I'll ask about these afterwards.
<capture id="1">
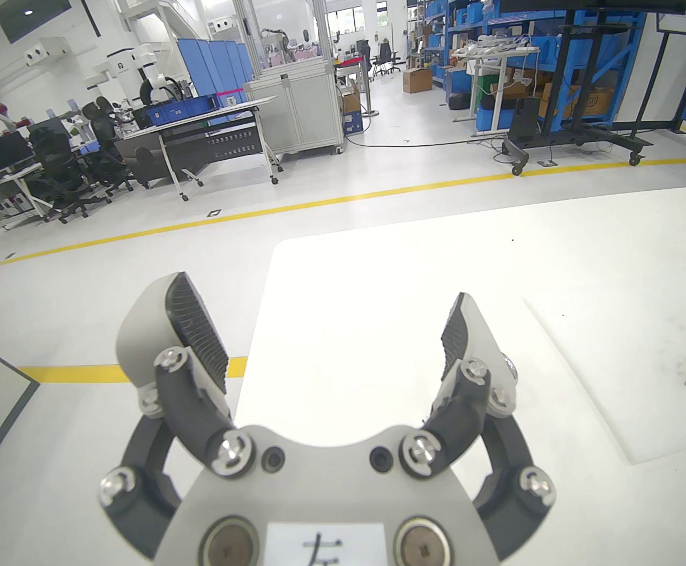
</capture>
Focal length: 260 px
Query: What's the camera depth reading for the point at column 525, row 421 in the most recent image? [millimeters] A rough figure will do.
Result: Approx. 232 mm
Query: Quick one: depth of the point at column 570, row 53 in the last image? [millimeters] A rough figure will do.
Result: Approx. 1714 mm
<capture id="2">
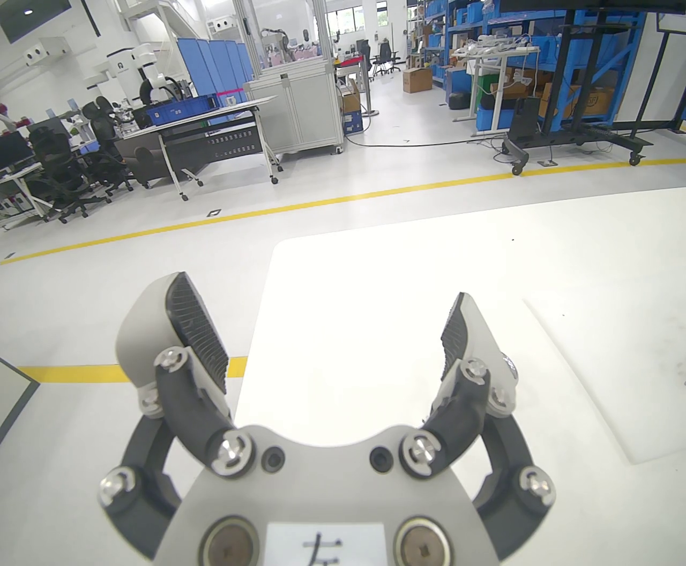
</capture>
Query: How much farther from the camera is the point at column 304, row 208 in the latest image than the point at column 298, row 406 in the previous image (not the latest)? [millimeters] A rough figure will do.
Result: 1771 mm
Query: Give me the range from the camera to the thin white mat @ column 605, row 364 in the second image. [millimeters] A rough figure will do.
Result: Approx. 249 mm
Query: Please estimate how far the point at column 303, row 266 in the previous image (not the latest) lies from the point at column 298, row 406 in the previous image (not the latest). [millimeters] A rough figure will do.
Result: Approx. 229 mm
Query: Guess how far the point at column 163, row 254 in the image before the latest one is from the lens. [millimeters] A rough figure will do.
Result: Approx. 1938 mm
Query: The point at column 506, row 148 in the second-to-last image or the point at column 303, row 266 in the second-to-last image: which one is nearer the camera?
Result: The point at column 303, row 266 in the second-to-last image
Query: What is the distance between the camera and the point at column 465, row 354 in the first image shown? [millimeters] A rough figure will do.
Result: Approx. 91 mm
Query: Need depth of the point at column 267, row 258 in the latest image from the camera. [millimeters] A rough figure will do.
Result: Approx. 1659 mm
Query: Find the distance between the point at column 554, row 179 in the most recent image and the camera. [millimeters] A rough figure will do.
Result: Approx. 1739 mm
